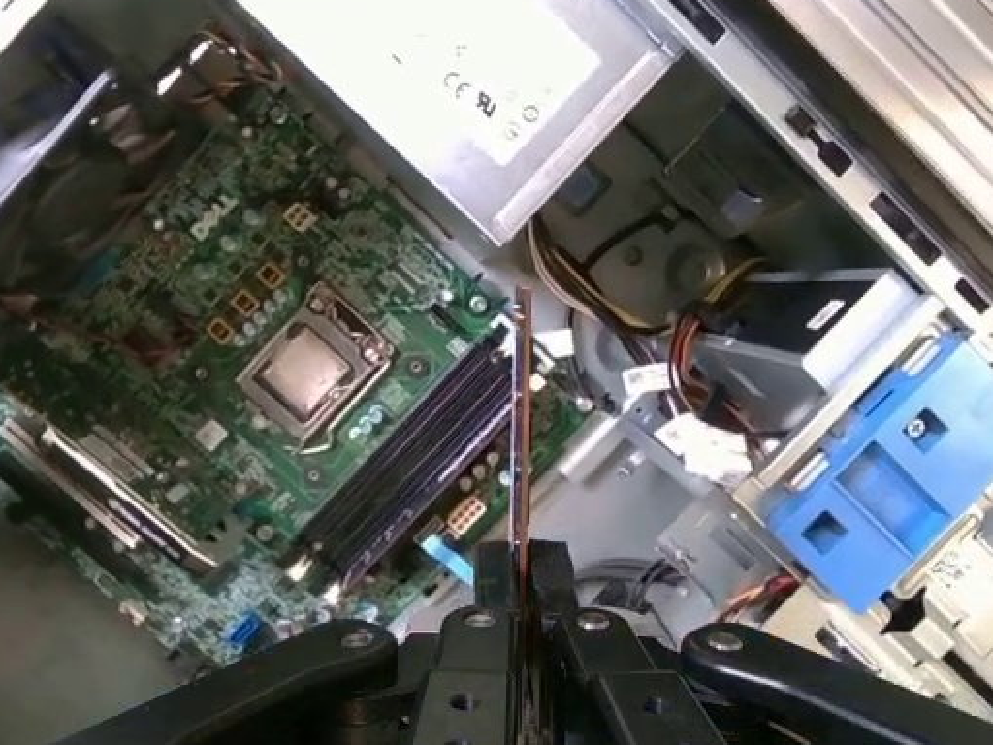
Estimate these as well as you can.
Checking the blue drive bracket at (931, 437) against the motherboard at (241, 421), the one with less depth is the blue drive bracket.
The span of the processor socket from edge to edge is 7 cm.
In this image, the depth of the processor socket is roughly 37 cm.
